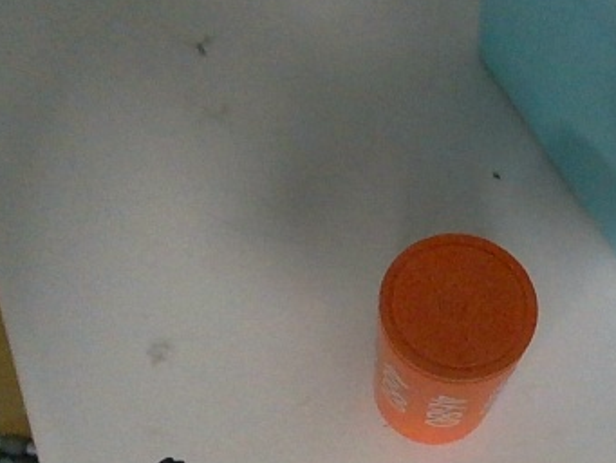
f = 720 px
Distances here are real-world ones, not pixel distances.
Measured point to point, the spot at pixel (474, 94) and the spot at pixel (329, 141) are 7 cm apart.
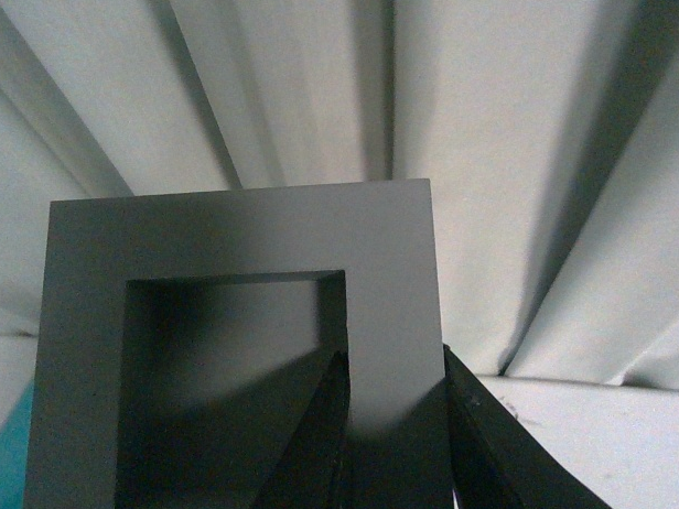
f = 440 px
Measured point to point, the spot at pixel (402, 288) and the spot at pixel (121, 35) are 19 cm apart.
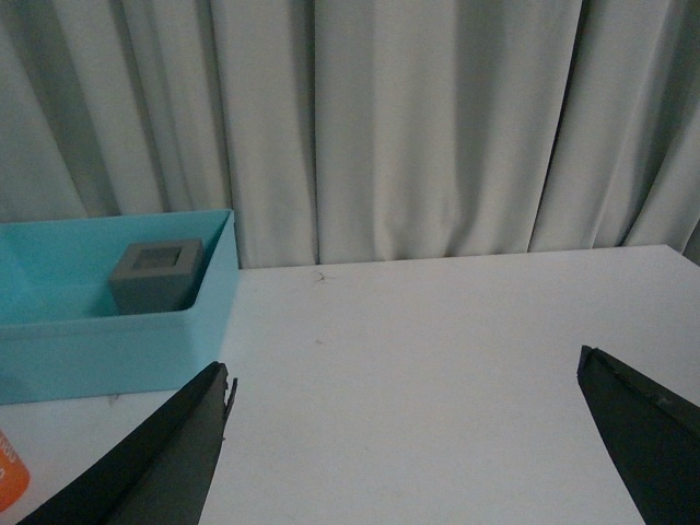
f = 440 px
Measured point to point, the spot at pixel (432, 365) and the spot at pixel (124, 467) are 44 cm apart.
